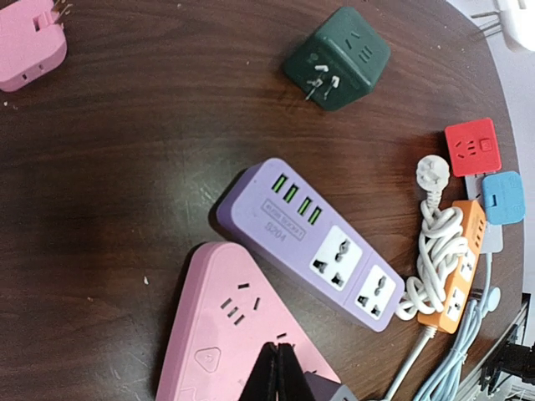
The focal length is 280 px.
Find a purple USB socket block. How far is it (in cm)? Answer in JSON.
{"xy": [272, 212], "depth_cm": 16.2}
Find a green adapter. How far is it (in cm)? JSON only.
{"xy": [340, 62], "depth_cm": 16.6}
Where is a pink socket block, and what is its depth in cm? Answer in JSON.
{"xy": [231, 312], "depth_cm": 14.4}
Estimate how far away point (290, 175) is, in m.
0.169
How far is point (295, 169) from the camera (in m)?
0.206
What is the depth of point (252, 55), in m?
0.195
